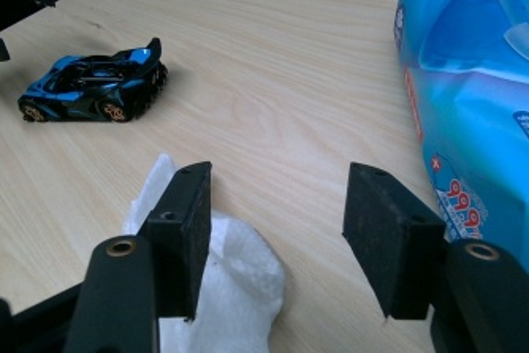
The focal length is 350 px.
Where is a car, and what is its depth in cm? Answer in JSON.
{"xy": [95, 87], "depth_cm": 26.7}
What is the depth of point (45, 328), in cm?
6.3
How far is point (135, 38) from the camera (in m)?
0.37
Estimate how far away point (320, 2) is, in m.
0.32
